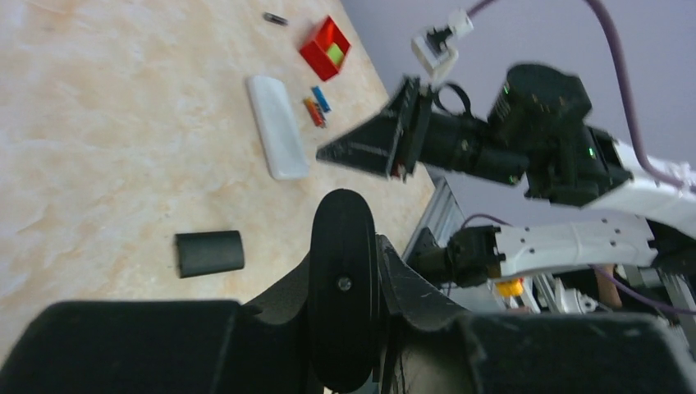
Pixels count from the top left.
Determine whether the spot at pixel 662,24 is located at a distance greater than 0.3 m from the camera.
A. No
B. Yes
B

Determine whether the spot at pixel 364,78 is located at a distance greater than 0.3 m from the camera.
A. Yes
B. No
A

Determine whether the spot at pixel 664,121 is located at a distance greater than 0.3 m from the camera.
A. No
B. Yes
B

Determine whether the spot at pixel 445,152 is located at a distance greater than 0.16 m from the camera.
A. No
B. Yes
B

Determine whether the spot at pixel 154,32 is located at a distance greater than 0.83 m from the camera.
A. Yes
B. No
B

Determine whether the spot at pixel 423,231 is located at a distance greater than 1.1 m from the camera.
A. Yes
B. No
B

